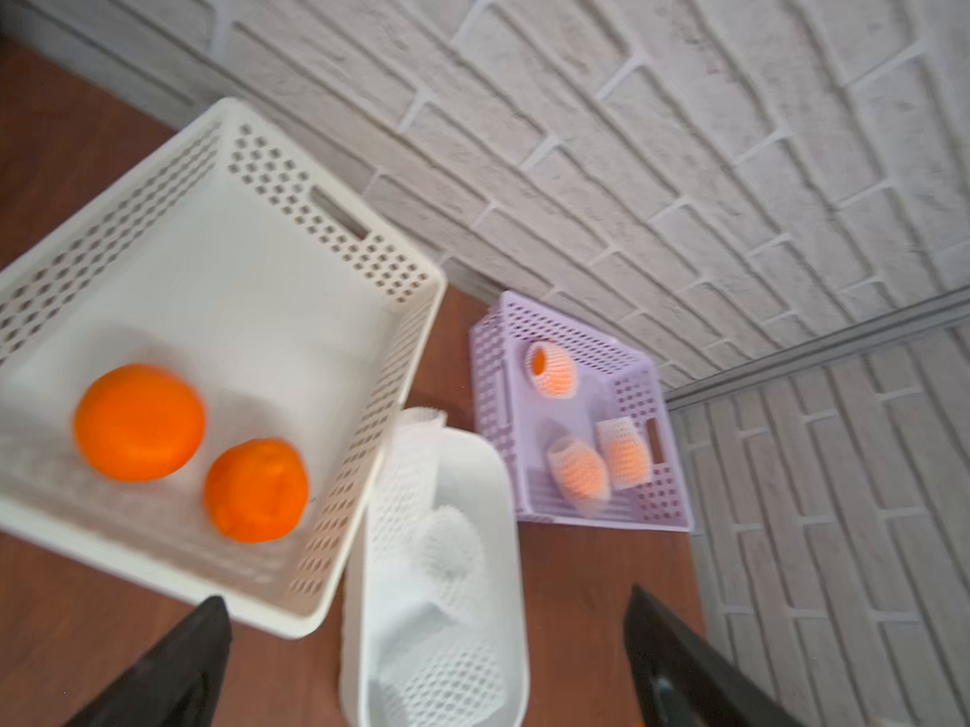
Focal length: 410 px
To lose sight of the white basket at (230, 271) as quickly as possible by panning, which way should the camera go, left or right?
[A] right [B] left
A
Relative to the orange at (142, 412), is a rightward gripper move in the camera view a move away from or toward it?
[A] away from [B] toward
A
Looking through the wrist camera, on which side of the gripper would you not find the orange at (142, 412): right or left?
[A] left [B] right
B
